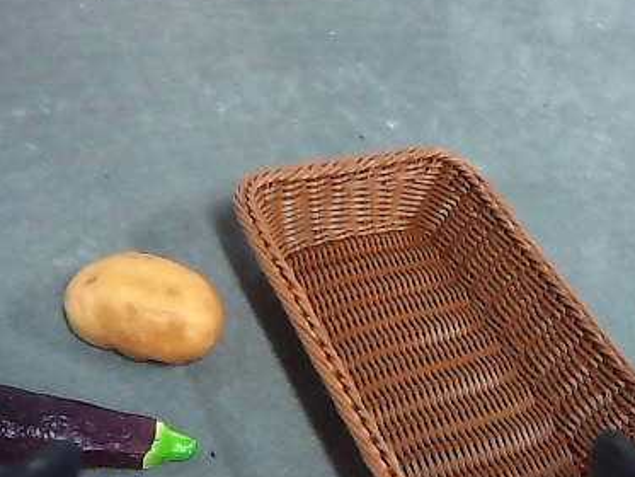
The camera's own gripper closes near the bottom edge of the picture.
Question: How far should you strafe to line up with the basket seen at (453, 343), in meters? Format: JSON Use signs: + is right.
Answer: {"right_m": 0.08}

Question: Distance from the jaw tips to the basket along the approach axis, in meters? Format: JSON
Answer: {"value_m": 0.38}

